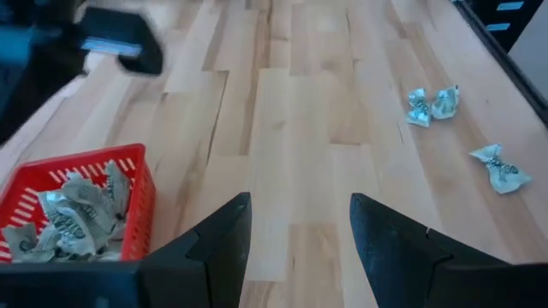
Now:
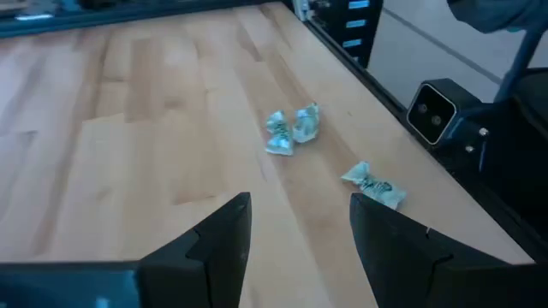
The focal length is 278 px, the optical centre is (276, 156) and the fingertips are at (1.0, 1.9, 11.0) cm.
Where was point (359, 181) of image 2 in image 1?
[488, 159]
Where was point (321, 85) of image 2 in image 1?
[463, 69]
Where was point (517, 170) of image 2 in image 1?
out of view
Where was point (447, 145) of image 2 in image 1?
out of view
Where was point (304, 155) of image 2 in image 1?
[438, 129]
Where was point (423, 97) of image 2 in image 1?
out of view
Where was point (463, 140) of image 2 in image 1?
out of view
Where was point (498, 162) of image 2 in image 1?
out of view
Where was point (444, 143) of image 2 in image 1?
out of view
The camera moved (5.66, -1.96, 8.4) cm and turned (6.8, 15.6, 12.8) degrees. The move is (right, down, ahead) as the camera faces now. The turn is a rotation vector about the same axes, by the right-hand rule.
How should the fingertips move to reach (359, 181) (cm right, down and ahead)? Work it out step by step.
Match in image 1: (488, 159)
Lens distortion: small
With the camera's turn undone = (488, 159) rotated by (-6.8, -15.6, -12.8) degrees = (387, 157)
Shift in x = 387 - 359 = 28 px
Pixels from centre = 387 - 276 = 111 px
Depth = (focal length * move right - pixels from centre * move ahead) / shift = (278 * 5.66 - 111 * 8.4) / 28 = (1573.48 - 932.4) / 28 = 641.08 / 28 = 22.9 cm
Right of the camera = (x - centre x) * depth / focal length = (359 - 276) * 22.9 / 278 = 6.8 cm
Down from the camera = (y - centre y) * depth / focal length = (181 - 156) * 22.9 / 278 = 2.1 cm
Offset = (right, down, depth) - fingertips = (6.8, 2.1, 22.9) - (1.0, 1.9, 11.0) = (5.8, 0.2, 11.9) cm
Between the fingers? no
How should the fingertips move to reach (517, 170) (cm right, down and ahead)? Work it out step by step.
Match in image 1: out of view, so can't triangulate
Depth: about 22.7 cm
Right of the camera: about 20.0 cm
Down from the camera: about 1.2 cm
Offset = (right, down, depth) - fingertips = (20.0, 1.2, 22.7) - (1.0, 1.9, 11.0) = (19.0, -0.7, 11.7) cm
Between the fingers? no
